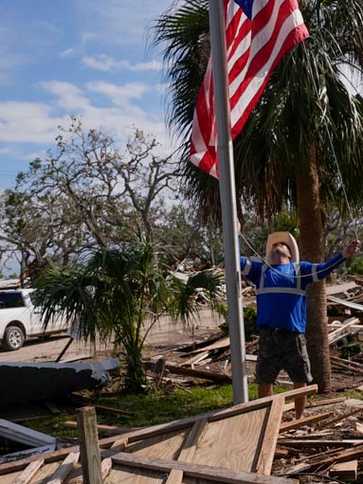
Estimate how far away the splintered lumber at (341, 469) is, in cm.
514.8
